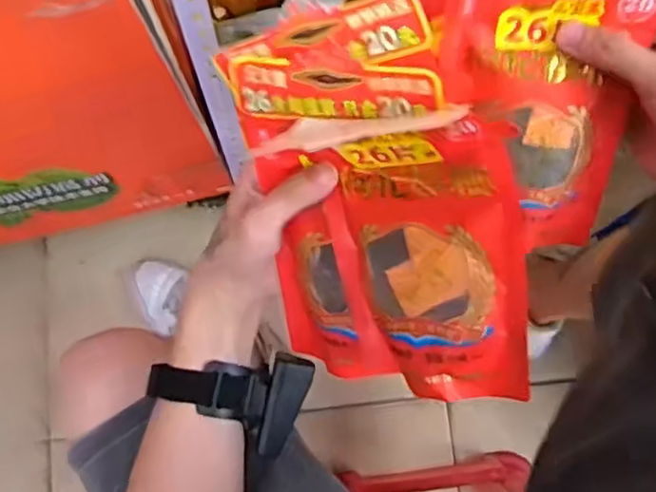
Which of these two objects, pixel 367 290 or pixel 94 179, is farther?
pixel 94 179

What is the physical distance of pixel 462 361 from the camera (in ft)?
1.20

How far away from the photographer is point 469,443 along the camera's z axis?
0.97 metres

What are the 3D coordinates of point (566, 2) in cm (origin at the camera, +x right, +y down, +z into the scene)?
(13.7, -14.0, 38.0)

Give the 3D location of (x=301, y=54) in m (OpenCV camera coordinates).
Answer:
(-0.013, -0.098, 0.339)

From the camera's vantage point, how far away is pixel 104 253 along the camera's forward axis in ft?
3.47

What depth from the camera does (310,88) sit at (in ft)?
1.14

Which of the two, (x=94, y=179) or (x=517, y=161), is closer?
(x=517, y=161)

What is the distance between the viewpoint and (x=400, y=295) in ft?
1.24

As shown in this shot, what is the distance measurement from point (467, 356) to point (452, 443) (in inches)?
25.95

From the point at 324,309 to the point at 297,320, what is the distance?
0.03 m

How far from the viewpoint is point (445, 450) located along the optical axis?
975 mm

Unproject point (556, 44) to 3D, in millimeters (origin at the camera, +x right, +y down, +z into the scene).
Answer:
(136, -120, 392)

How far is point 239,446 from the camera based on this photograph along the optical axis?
17.11 inches

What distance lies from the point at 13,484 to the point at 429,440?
0.69m

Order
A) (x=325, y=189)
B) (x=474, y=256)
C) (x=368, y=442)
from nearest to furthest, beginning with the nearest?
(x=474, y=256) < (x=325, y=189) < (x=368, y=442)

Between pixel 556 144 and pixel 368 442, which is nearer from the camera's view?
pixel 556 144

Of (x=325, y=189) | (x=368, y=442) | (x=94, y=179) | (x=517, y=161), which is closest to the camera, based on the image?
(x=325, y=189)

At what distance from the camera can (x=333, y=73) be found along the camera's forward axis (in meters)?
0.34

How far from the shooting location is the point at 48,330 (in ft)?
3.46

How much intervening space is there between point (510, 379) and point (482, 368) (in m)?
0.02

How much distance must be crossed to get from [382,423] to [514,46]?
0.75 meters

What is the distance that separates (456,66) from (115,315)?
0.81 m
